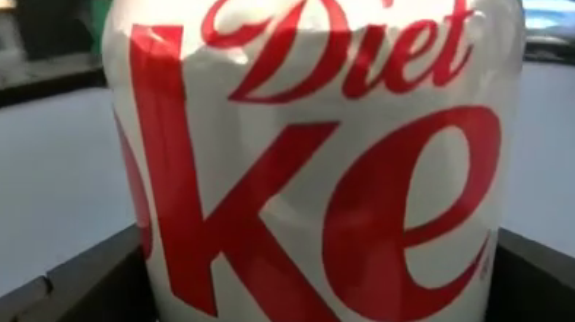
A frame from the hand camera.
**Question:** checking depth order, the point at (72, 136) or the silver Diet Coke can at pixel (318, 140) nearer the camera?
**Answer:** silver Diet Coke can at pixel (318, 140)

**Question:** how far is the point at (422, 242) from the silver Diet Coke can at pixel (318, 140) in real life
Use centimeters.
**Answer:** 2.3

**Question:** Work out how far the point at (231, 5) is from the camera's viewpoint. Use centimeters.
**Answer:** 6.2

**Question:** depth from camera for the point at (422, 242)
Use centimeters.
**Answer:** 7.2

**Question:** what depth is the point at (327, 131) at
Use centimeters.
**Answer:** 6.4

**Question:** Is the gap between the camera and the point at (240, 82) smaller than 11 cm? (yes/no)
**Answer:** yes

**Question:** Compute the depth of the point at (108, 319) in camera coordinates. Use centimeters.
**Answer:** 7.4

